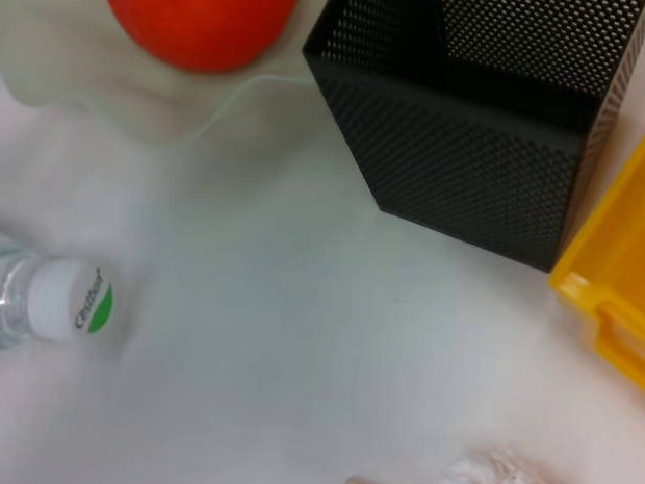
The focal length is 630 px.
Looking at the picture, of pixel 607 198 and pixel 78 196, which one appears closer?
pixel 607 198

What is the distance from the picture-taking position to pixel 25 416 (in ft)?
0.880

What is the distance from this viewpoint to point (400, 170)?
20.1cm

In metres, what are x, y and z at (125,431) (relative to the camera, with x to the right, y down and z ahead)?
(-0.078, 0.075, 0.255)

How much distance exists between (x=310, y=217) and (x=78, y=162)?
0.395 feet

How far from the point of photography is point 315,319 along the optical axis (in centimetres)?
24.9

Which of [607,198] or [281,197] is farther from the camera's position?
[281,197]

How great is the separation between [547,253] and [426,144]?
6.7cm

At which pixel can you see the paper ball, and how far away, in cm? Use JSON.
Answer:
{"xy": [483, 475], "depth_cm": 21.6}

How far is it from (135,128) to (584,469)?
0.749 feet

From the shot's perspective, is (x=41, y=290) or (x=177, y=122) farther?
(x=177, y=122)

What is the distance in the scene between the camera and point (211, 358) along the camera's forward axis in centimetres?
25.5

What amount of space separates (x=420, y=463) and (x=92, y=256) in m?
0.167

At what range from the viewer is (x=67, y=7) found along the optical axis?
29.3 centimetres

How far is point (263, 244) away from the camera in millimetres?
265

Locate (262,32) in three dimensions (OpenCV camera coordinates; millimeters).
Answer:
(-26, -90, 273)

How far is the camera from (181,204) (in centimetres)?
28.1

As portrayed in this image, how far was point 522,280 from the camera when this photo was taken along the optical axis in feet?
0.763
